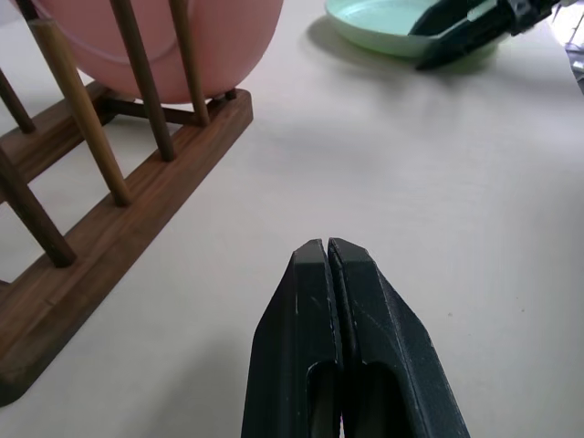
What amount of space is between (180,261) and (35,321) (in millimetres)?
59

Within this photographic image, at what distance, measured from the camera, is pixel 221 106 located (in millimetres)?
233

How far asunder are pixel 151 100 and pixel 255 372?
5.84 inches

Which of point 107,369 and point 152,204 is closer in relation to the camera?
point 107,369

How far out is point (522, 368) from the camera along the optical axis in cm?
13.0

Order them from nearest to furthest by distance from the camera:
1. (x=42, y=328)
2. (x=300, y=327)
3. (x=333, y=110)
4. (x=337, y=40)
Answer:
(x=300, y=327), (x=42, y=328), (x=333, y=110), (x=337, y=40)

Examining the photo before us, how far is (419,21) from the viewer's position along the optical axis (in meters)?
0.310

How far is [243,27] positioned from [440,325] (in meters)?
0.174

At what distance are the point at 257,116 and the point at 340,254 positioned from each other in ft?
0.652

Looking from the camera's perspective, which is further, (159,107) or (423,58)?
(423,58)

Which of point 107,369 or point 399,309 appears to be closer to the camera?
point 399,309

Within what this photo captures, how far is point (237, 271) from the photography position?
16.3cm

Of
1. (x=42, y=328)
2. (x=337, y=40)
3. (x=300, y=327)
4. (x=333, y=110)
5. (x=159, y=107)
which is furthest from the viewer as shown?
(x=337, y=40)

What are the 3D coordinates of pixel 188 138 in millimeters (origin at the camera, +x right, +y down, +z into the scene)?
(-60, -48, 211)

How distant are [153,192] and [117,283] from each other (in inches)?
1.86

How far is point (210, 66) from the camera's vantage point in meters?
0.205

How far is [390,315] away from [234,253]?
114mm

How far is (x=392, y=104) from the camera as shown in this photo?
267 millimetres

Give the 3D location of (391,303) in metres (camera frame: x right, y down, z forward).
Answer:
(0.019, 0.016, 0.069)

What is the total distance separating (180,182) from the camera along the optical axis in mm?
193

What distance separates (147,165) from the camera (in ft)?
0.636

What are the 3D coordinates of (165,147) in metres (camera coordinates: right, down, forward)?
(-0.066, -0.038, 0.189)

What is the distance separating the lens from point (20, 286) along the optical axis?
13.9cm
